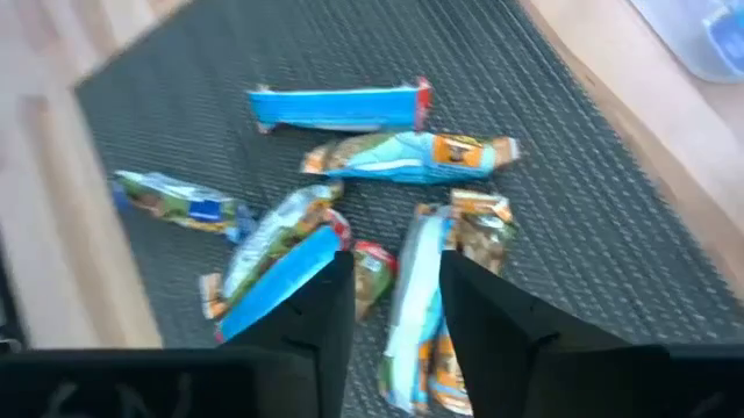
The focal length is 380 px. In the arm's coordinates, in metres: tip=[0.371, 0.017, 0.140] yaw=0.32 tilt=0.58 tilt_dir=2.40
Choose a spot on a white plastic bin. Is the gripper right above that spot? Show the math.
White plastic bin: at (699, 24)
Going straight down, the gripper lands at: (453, 265)
Error right in the image ≈ 0.144 m
Error up in the image ≈ 0.138 m
Image right, in the arm's axes = (cos(yaw), sin(yaw)) = (cos(0.32), sin(0.32)) = (0.949, 0.315)
Image up, in the arm's axes = (-sin(yaw), cos(yaw)) = (-0.315, 0.949)
Move = error right × image right + error up × image up = 0.144 × (0.949, 0.315) + 0.138 × (-0.315, 0.949) = (0.093, 0.176) m
New position = tip + move = (0.371, 0.017) + (0.093, 0.176) = (0.464, 0.193) m
Distance to move = √(0.093² + 0.176²) = 0.199 m
Lined up (within 0.02 m)? 0.199 ≥ 0.02, so no
